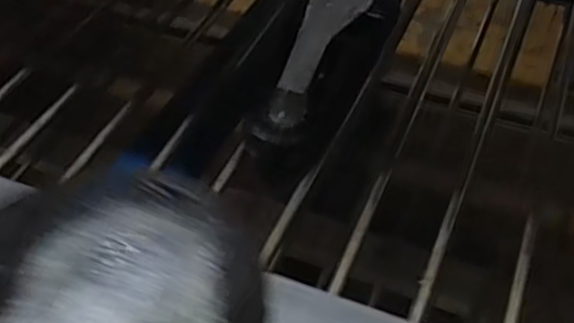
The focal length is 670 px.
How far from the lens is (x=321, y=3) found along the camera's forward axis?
2.146ft

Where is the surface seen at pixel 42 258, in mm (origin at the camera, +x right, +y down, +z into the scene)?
(-67, 26, 188)

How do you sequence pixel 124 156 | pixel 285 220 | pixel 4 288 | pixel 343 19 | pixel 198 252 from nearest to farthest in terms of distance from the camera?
1. pixel 4 288
2. pixel 198 252
3. pixel 285 220
4. pixel 343 19
5. pixel 124 156

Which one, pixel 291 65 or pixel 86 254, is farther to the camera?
pixel 291 65

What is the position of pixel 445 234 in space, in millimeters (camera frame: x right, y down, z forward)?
(128, 59, 539)

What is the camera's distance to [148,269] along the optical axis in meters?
0.20

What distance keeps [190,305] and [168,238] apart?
0.03 m

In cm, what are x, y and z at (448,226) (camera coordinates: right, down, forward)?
(13.3, 5.3, 54.7)

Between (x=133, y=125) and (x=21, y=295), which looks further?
(x=133, y=125)

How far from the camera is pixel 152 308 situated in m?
0.18

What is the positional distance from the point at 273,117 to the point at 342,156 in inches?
14.14

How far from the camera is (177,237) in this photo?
0.722 feet

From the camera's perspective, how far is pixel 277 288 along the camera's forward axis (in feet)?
1.47

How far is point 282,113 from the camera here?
0.58m

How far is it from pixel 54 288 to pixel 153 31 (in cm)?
70.0

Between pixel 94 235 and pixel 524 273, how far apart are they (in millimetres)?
396

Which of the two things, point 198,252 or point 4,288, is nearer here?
point 4,288

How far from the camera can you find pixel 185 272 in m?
0.20

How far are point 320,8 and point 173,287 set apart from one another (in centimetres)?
49.5

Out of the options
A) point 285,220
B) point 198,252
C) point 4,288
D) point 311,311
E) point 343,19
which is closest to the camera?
point 4,288

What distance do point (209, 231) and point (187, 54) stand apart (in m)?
0.68

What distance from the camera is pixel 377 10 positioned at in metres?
0.66

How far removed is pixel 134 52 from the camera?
2.725 feet
